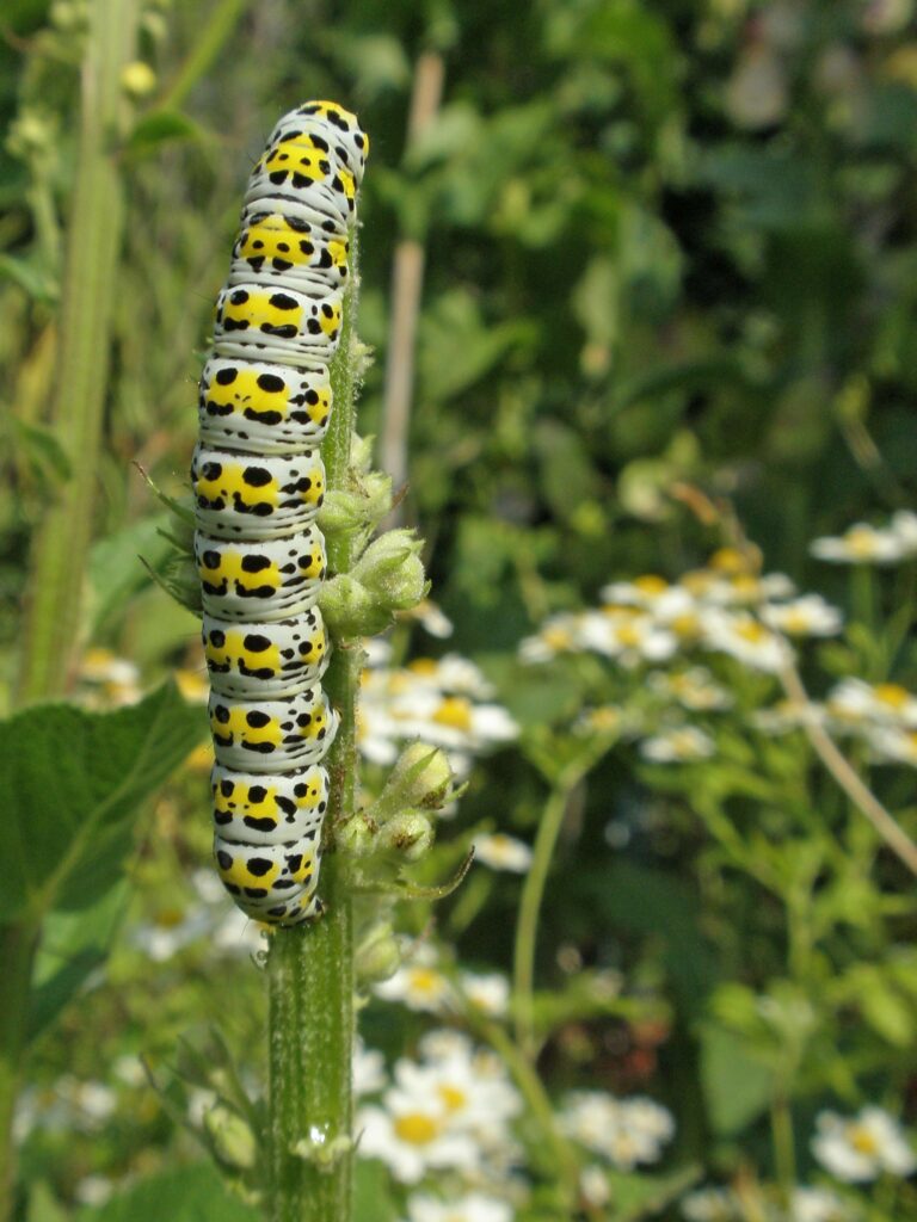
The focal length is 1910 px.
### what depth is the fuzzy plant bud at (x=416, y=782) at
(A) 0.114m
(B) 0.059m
(A) 0.114m

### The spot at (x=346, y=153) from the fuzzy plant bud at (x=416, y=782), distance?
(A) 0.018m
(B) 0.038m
(B) 0.038m

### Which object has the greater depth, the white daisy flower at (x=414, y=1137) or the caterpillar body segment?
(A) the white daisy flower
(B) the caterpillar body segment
(A) the white daisy flower

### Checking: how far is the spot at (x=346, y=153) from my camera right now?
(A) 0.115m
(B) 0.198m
(A) 0.115m

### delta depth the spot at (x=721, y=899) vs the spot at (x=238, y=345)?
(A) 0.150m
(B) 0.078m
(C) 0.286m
(A) 0.150m

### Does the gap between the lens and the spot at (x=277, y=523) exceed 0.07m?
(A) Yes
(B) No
(A) Yes

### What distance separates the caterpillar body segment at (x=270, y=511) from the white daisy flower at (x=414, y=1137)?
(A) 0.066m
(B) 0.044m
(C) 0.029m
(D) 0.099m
(D) 0.099m

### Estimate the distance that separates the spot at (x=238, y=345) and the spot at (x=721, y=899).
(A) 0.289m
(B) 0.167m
(B) 0.167m

